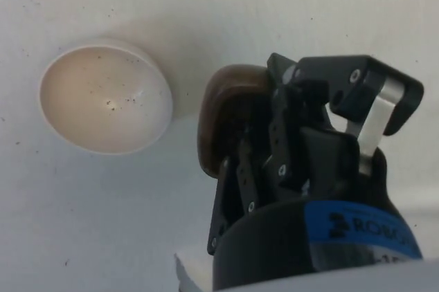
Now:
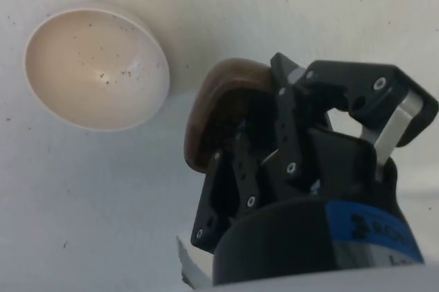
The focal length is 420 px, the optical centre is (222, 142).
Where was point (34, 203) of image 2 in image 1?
[39, 222]
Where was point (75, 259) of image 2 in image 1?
[76, 276]
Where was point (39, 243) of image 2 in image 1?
[42, 261]
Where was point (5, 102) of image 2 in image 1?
[16, 128]
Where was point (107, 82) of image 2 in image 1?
[113, 109]
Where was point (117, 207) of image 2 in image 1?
[118, 225]
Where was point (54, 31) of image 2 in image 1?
[66, 64]
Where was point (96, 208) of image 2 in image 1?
[98, 227]
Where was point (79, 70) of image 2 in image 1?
[88, 98]
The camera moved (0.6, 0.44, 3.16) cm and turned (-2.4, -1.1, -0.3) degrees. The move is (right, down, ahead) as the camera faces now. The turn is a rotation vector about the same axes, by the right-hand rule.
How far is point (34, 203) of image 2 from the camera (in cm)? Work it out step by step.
Match in image 1: (39, 222)
Lens distortion: small
Without the rotation = (39, 222) rotated by (2.4, 1.1, 0.3) degrees = (49, 202)
Disparity in x = 49 - 34 = 15 px
Pixels from centre = 49 - 222 = -173 px
Depth = (focal length × move right - pixels from centre × move ahead) / disparity = (420 × 0.6 - (-173) × 3.16) / 15 = (252 - (-546.68)) / 15 = 798.68 / 15 = 53.2 cm
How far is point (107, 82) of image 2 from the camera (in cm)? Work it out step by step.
Match in image 1: (113, 109)
Lens distortion: small
Without the rotation = (113, 109) rotated by (2.4, 1.1, 0.3) degrees = (121, 91)
Disparity in x = 121 - 107 = 14 px
Pixels from centre = 121 - 222 = -101 px
Depth = (focal length × move right - pixels from centre × move ahead) / disparity = (420 × 0.6 - (-101) × 3.16) / 14 = (252 - (-319.16)) / 14 = 571.16 / 14 = 40.8 cm
